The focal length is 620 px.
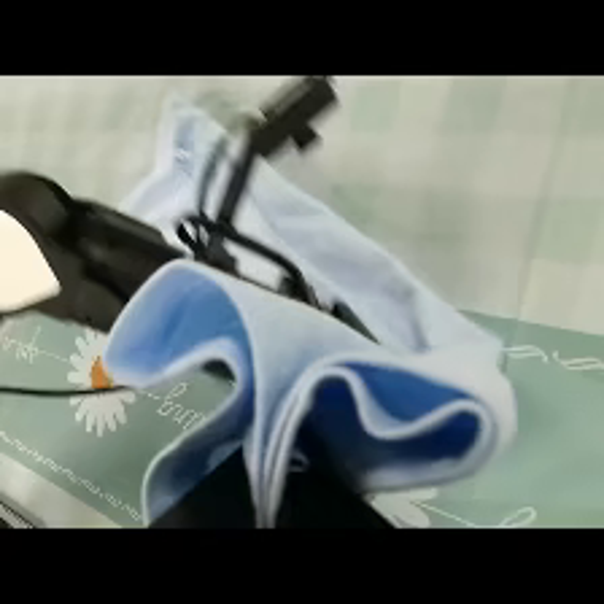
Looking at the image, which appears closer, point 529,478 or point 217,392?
point 529,478

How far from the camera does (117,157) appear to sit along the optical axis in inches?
26.66

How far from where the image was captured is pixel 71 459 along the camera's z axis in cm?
67.7

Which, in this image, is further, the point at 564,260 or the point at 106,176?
the point at 106,176

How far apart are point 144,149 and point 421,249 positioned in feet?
1.122

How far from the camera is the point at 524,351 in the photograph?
392mm

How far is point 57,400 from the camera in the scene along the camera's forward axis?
70.4cm

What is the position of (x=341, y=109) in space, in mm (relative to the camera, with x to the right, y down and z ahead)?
(63, -182, 498)

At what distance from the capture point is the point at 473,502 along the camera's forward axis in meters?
0.402

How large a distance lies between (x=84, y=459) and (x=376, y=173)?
16.64 inches

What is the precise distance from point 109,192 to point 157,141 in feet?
0.283

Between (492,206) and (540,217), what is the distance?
0.033m

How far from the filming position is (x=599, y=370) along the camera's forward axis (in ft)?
1.199

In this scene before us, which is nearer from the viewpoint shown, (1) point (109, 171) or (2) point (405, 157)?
(2) point (405, 157)

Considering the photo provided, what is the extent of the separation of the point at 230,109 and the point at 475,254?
28.1 centimetres

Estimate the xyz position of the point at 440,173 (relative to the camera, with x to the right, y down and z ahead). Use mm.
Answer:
(127, -116, 441)

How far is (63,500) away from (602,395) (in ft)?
1.781

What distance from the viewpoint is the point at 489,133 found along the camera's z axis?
42.2cm

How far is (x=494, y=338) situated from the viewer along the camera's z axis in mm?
405

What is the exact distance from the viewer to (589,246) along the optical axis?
1.235ft

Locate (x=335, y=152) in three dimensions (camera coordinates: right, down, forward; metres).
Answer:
(0.059, -0.148, 0.499)
